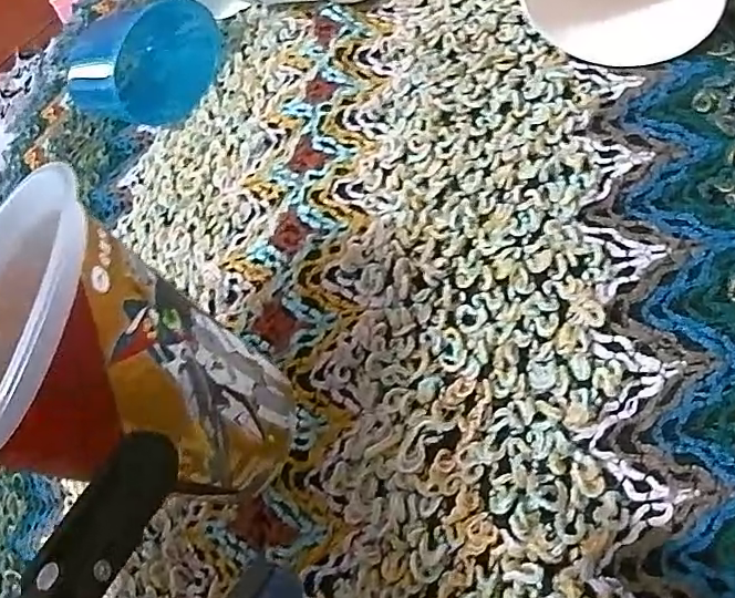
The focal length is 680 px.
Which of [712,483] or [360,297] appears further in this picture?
[360,297]

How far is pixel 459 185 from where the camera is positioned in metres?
0.254

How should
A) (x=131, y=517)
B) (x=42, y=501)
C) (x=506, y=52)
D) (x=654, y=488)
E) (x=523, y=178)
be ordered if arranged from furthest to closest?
(x=42, y=501), (x=506, y=52), (x=523, y=178), (x=654, y=488), (x=131, y=517)

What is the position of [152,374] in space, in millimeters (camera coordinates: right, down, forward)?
(-60, 19, 183)

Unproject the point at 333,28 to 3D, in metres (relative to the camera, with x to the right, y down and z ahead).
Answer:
(-0.023, -0.132, 0.319)

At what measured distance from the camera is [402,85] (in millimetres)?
291

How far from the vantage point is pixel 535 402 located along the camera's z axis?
19.9 centimetres

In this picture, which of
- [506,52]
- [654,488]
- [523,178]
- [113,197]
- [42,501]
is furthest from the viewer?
[113,197]

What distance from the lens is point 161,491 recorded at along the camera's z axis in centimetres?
16.0

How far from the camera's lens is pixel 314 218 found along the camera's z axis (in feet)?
0.910

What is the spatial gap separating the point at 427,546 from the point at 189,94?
27.9 centimetres

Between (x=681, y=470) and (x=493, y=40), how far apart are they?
194 mm

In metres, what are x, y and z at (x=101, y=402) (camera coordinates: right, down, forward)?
(-0.071, 0.024, 0.168)

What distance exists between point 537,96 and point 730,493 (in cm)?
16.2

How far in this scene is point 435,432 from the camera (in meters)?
0.216

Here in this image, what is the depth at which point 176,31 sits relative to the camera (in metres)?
0.344

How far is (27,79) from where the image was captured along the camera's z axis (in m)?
2.380

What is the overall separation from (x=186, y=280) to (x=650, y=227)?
202mm

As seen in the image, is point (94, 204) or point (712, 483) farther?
point (94, 204)

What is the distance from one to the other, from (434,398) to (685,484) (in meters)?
0.085

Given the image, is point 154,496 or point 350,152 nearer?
point 154,496

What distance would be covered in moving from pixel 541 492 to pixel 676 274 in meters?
0.079

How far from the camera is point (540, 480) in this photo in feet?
0.624
